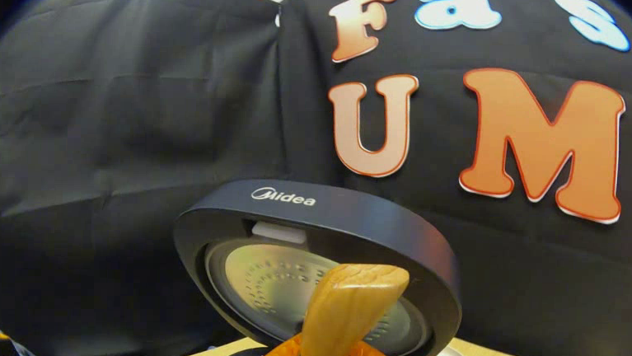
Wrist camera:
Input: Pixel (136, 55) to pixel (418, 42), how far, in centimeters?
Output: 85.9
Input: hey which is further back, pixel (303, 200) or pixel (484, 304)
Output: pixel (484, 304)
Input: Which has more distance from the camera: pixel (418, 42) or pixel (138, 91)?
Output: pixel (138, 91)
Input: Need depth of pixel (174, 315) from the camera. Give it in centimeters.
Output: 77.4
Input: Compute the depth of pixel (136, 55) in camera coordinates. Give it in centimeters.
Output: 64.7
